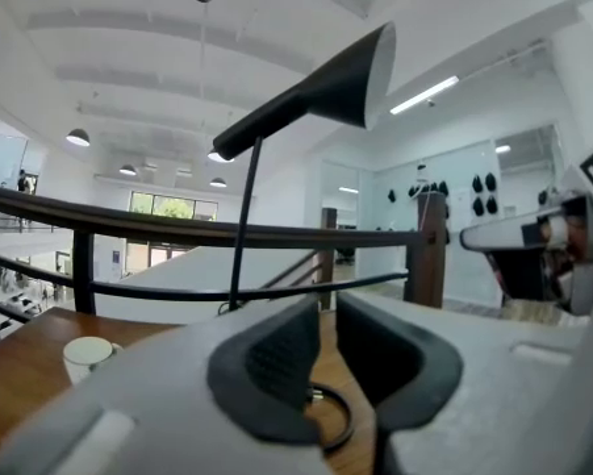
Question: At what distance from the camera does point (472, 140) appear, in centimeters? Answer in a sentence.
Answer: The z-distance from the camera to point (472, 140) is 210.6 centimeters.

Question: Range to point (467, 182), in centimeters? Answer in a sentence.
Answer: Relative to the camera, point (467, 182) sits at a depth of 229.8 centimeters.

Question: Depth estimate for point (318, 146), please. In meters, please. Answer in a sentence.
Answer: Point (318, 146) appears at a camera distance of 2.705 meters.

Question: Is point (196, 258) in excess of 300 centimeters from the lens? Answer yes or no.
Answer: no

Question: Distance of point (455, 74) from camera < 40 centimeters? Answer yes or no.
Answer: no

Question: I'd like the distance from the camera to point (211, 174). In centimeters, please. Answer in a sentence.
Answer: Point (211, 174) has a depth from the camera of 667.6 centimeters.

